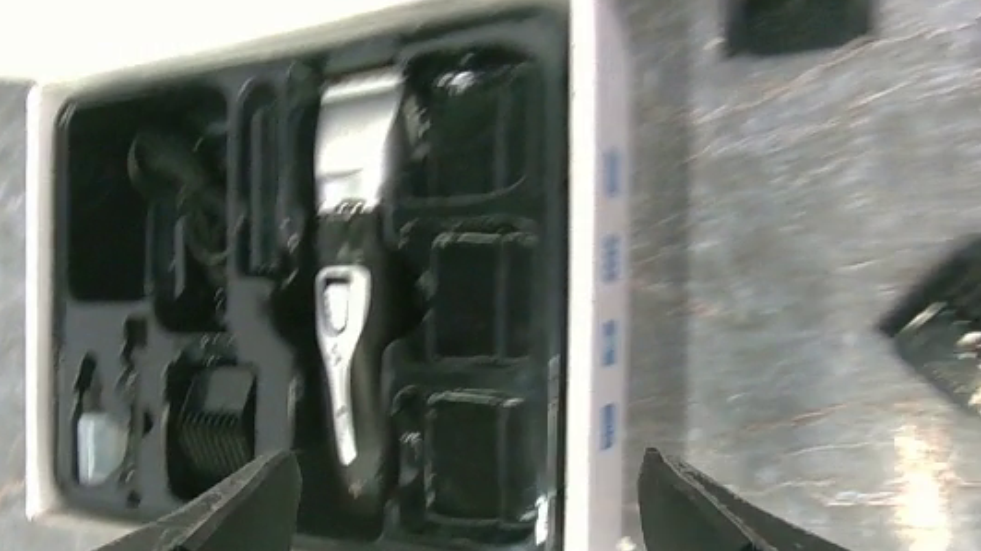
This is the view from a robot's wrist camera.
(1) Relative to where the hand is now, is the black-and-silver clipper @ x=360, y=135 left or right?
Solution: It's left for the black-and-silver clipper @ x=360, y=135.
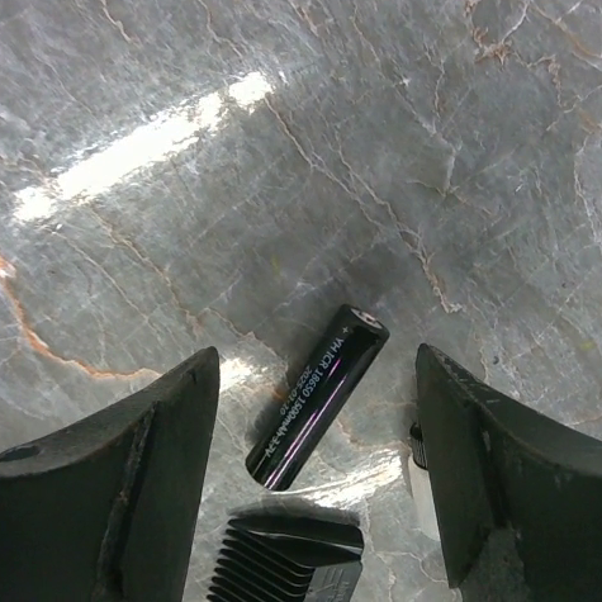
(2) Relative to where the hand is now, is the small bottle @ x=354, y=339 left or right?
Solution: It's right for the small bottle @ x=354, y=339.
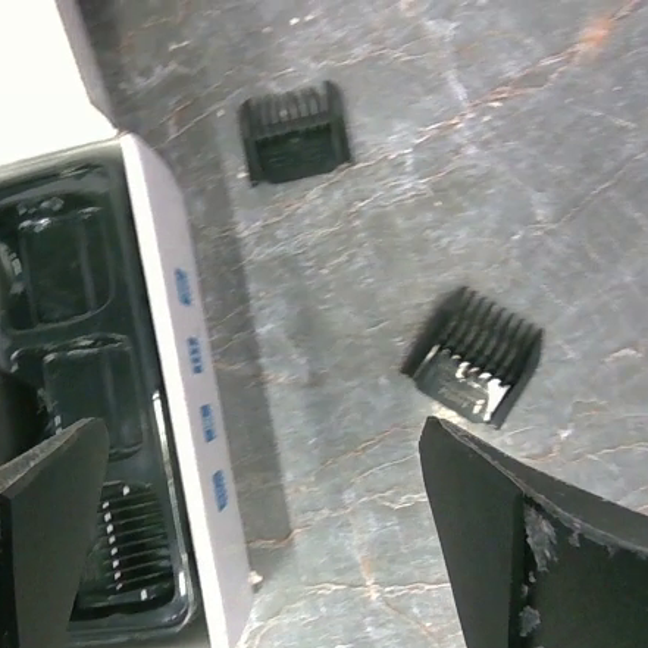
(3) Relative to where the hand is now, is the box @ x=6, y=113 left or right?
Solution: It's left for the box @ x=6, y=113.
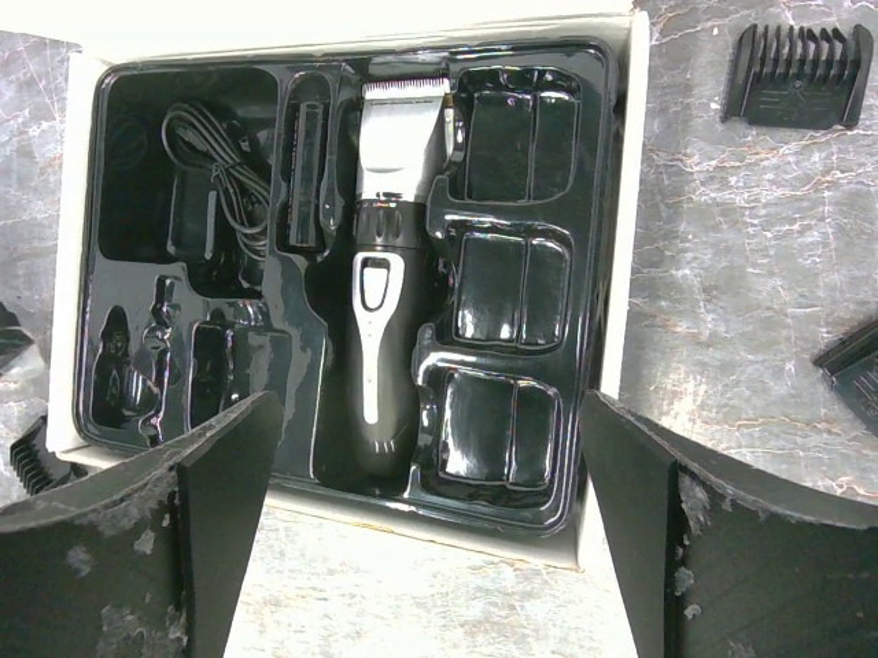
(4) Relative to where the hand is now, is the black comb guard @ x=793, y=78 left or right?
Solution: It's right for the black comb guard @ x=793, y=78.
